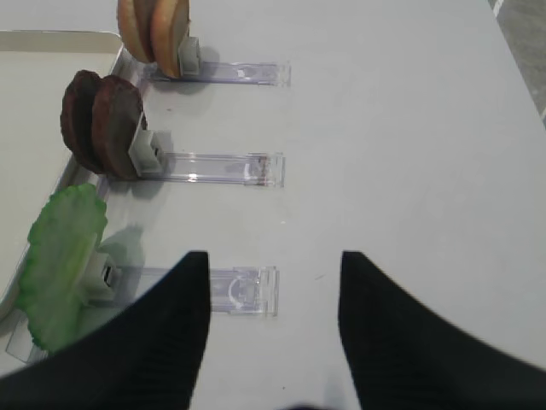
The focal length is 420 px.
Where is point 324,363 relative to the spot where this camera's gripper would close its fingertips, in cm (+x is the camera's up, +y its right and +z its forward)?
(-9.9, 3.6, 18.0)

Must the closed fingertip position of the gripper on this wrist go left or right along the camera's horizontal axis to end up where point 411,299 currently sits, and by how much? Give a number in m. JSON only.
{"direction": "right", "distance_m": 0.029}

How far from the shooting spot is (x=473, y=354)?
0.068m

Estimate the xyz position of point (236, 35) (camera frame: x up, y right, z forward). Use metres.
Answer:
(0.203, -0.050, 0.544)

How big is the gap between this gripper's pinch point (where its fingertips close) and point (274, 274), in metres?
0.225

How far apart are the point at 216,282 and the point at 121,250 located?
0.089 metres

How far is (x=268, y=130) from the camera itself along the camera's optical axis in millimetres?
443

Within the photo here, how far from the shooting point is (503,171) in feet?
1.330

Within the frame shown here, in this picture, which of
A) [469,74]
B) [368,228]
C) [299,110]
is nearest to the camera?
[368,228]

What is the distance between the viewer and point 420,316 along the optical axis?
0.083 meters

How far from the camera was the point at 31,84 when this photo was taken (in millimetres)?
488

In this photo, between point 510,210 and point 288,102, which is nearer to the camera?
point 510,210

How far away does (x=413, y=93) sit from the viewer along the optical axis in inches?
18.67

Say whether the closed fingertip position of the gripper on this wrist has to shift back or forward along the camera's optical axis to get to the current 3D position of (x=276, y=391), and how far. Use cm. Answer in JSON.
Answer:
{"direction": "forward", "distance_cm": 17.0}

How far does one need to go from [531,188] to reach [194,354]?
392 millimetres

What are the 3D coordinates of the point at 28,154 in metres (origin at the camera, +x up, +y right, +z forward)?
(0.038, -0.250, 0.425)

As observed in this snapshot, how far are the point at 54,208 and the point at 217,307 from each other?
13.9cm

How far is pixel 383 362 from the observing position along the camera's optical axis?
8.1cm

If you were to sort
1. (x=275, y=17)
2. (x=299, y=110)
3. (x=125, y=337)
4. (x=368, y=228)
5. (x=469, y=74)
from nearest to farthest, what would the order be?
1. (x=125, y=337)
2. (x=368, y=228)
3. (x=299, y=110)
4. (x=469, y=74)
5. (x=275, y=17)

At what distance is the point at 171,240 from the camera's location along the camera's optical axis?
364mm

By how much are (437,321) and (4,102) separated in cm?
53.0

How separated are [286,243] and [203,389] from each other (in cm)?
13.0

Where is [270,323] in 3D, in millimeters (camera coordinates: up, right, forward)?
(-101, -4, 320)

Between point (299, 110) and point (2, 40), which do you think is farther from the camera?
point (2, 40)

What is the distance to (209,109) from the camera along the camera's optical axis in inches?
18.21

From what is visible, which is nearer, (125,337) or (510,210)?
(125,337)

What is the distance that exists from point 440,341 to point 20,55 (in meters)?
0.597
